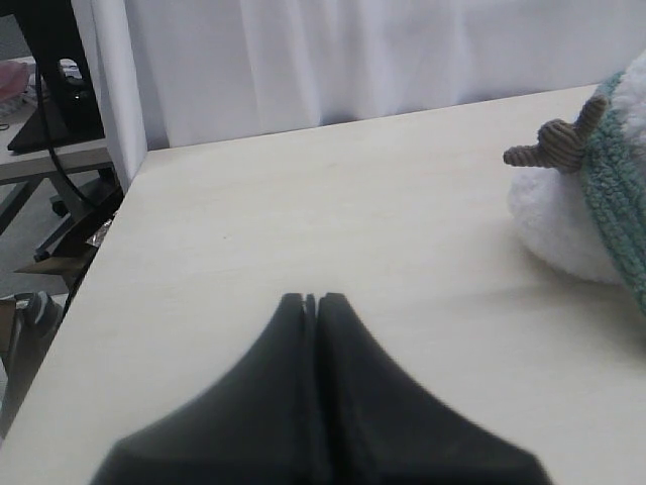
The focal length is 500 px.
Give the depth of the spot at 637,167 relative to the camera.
Relative to the camera, the spot at 637,167 sits at a depth of 28.9 cm.
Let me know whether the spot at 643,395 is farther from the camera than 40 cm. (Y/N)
N
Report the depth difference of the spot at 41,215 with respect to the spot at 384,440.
Seen from the camera, the spot at 41,215 lies further off than the spot at 384,440 by about 150.4 cm.
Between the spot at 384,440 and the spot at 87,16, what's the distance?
The spot at 384,440 and the spot at 87,16 sit about 60.3 cm from each other.
